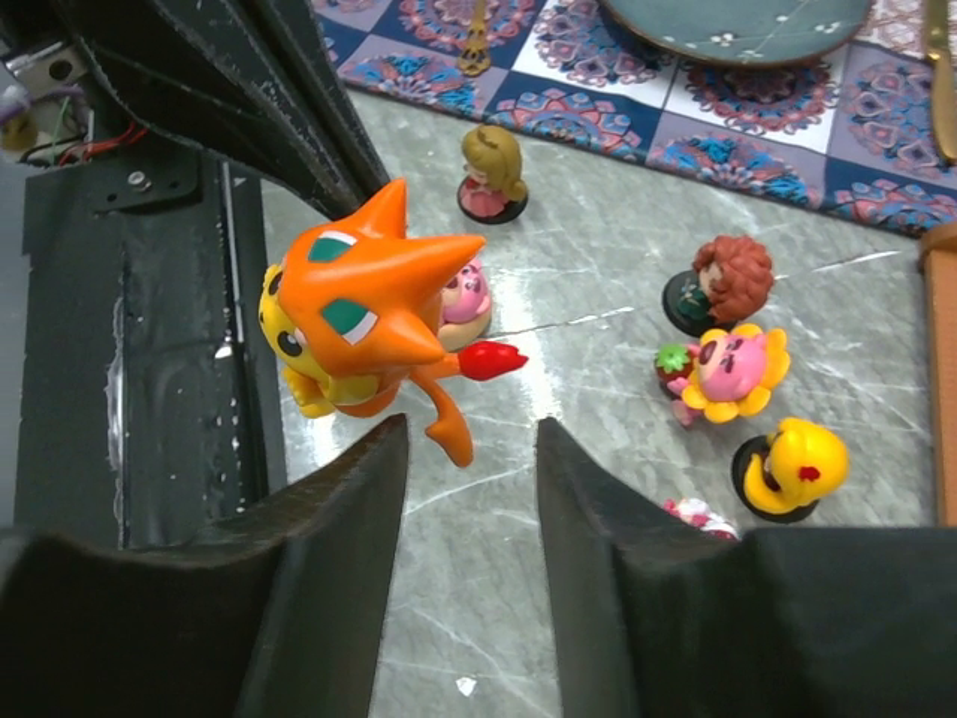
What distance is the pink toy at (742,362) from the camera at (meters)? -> ~0.281 meters
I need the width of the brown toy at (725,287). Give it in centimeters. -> ~4.3 centimeters
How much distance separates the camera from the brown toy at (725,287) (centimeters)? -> ~30.7 centimeters
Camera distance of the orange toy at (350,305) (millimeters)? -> ~115 millimeters
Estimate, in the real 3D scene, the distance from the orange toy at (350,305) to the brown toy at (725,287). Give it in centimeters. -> ~24.5 centimeters
